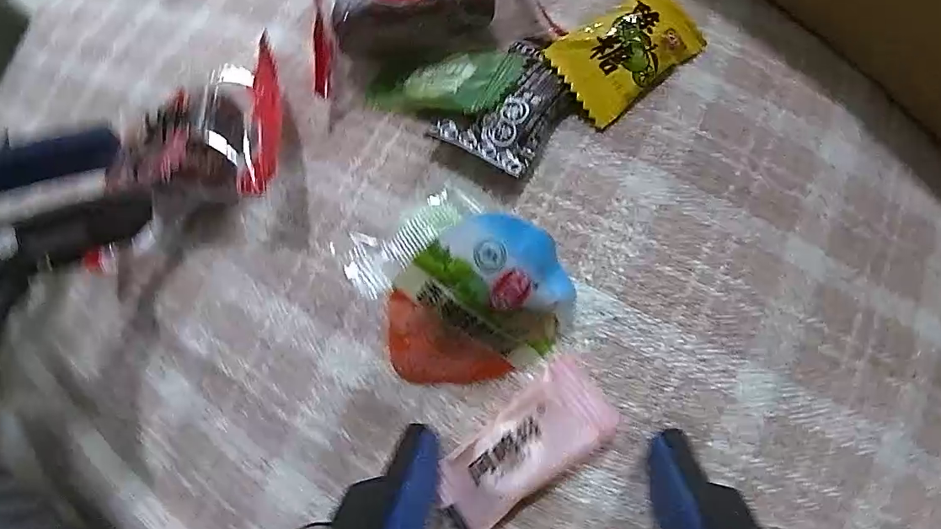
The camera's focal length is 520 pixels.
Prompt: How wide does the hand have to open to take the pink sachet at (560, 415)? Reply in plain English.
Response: Around 2.0cm, I'd say.

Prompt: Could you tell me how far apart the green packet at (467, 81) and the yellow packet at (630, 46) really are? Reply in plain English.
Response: 4.6cm or so.

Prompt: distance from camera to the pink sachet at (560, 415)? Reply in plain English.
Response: About 11.8cm from the camera.

